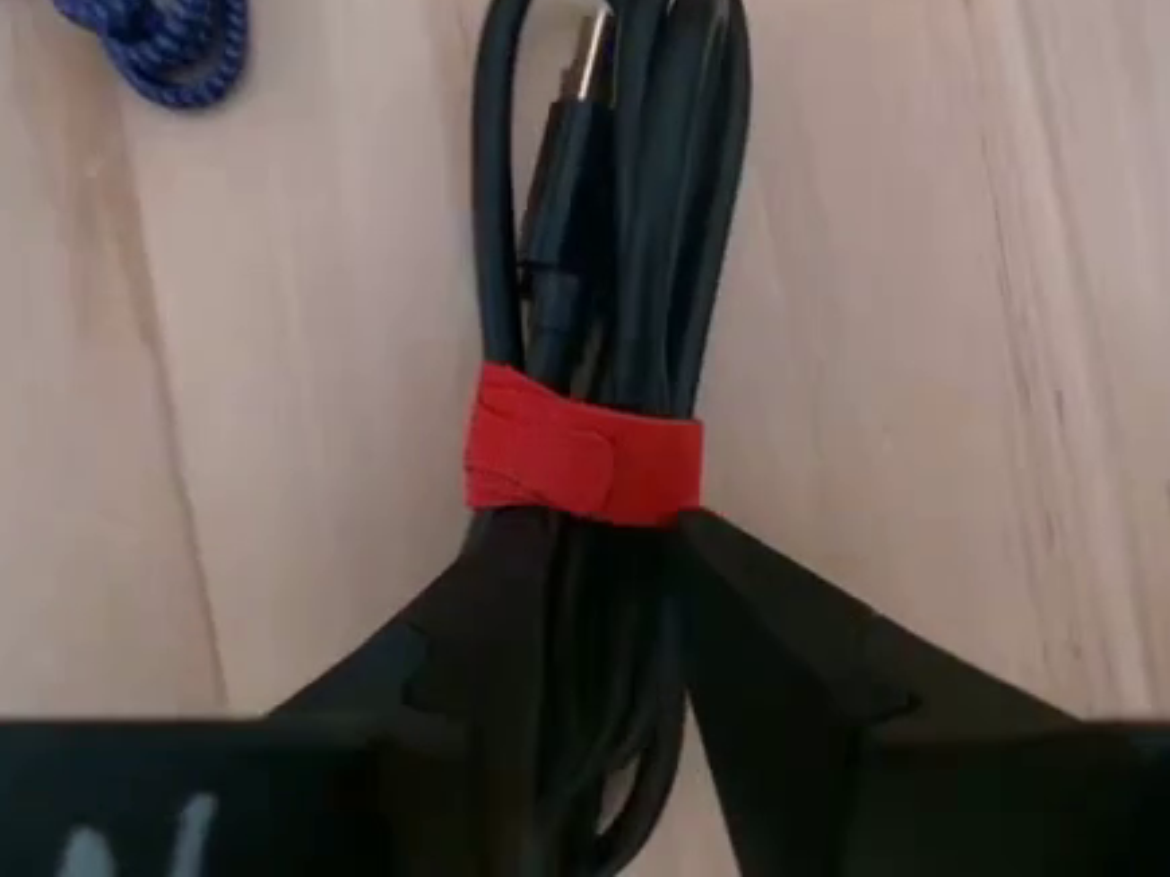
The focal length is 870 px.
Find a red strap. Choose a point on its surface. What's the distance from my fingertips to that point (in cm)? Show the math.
Where the fingertips would meet: pixel (615, 554), depth ≈ 11.0 cm
Red strap: pixel (582, 458), depth ≈ 10.6 cm
Ahead = object depth - fingertip depth = 10.6 - 11.0 = -0.4 cm
Right of the fingertips ≈ -0.4 cm
Down from the fingertips ≈ -1.2 cm
Distance = √(ahead² + right² + down²) = √((-0.4)² + (-0.4)² + (-1.2)²) = 1.3 cm
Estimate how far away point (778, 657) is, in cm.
7.2
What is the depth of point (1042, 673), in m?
0.14
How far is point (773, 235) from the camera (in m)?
0.14
